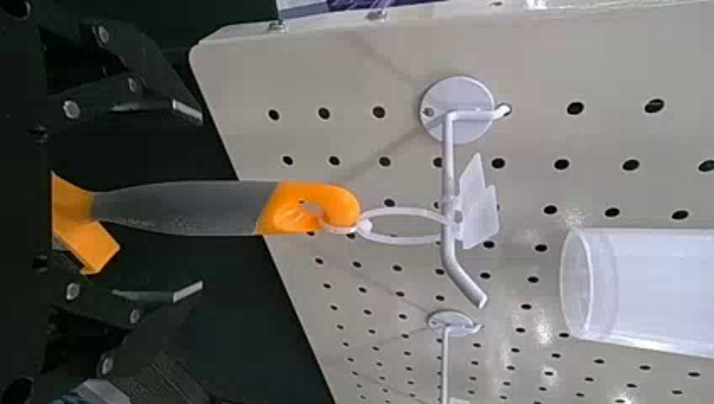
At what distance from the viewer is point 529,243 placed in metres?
0.211

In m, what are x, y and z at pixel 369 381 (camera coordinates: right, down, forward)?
(0.011, 0.183, 0.380)

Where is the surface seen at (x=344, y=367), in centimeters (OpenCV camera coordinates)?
(-1.5, 16.7, 37.5)

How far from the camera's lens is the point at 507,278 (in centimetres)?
23.4

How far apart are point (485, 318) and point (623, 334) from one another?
0.604 feet

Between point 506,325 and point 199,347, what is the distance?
385mm

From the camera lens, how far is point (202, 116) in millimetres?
231

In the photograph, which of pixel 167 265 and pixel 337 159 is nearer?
pixel 337 159

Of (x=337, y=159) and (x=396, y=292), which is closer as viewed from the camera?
(x=337, y=159)

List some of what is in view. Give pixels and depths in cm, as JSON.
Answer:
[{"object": "white metal hook", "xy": [448, 167], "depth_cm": 13.6}]

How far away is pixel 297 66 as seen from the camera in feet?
0.574

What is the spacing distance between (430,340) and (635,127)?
217mm

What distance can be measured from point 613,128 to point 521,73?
49 millimetres

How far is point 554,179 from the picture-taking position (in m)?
0.181

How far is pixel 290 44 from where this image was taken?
16.9 cm

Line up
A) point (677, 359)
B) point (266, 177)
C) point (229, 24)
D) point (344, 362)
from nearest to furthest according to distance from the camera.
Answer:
point (229, 24) < point (266, 177) < point (677, 359) < point (344, 362)

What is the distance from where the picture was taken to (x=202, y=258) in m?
0.329

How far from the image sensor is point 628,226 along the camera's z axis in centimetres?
18.8
